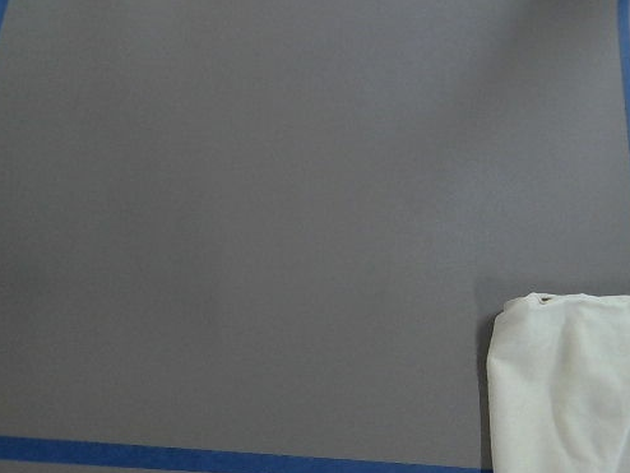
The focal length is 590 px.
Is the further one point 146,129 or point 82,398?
point 146,129

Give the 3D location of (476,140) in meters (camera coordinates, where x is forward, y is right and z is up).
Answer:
(0.362, 0.099, 0.059)

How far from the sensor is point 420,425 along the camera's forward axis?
0.992ft

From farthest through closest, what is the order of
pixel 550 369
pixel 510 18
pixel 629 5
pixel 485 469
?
pixel 629 5, pixel 510 18, pixel 550 369, pixel 485 469

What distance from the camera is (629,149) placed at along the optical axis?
38.6 centimetres

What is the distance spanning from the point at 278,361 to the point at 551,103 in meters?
0.24

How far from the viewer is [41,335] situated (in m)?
0.28

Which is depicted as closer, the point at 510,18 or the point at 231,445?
the point at 231,445

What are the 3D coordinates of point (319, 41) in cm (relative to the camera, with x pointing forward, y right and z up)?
(36.1, 0.3, 11.8)

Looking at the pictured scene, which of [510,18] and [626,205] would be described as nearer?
[626,205]

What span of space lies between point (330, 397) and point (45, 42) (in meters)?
0.24

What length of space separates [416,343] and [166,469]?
0.14 meters

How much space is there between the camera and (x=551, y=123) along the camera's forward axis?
37.9 cm

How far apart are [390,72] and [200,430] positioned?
23.3 cm

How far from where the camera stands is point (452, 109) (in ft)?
1.20

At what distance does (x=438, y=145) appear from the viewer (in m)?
0.36

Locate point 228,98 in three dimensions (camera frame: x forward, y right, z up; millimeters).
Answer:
(337, -48, 78)

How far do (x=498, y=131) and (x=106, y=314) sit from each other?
251 mm

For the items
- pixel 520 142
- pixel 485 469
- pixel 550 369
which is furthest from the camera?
pixel 520 142

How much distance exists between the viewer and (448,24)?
15.18 inches

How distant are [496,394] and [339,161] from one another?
0.15 m

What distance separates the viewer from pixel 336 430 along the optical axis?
29.3 cm

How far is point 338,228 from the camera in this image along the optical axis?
1.070 ft
